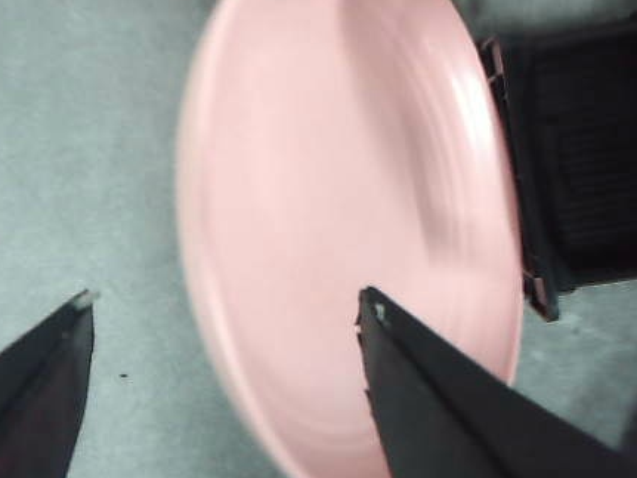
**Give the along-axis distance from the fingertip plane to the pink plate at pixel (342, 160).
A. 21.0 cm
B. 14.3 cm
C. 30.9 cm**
B

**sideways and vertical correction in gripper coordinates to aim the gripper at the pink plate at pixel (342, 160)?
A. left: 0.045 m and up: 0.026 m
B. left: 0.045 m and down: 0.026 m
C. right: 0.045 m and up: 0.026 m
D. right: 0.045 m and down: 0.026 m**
D

